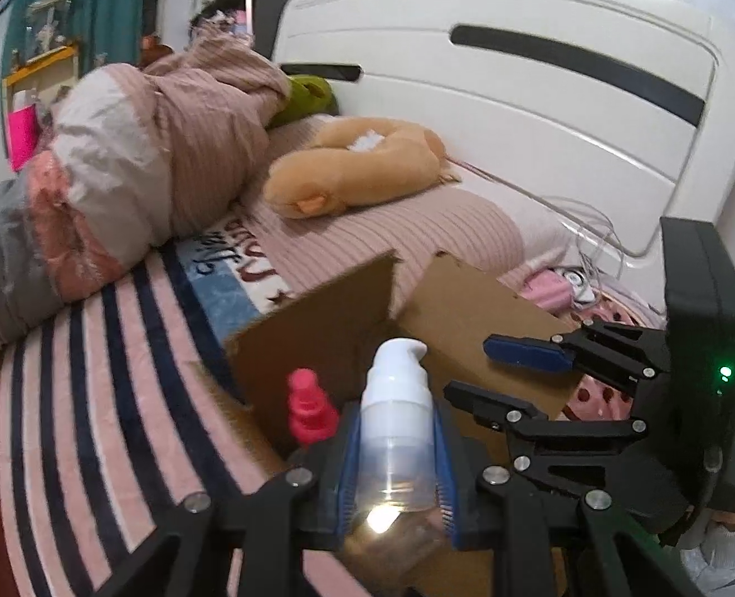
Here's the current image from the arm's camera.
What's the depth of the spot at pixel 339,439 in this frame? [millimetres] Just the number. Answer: 97
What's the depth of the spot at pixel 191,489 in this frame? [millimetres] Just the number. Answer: 250
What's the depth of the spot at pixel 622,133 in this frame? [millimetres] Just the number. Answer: 396
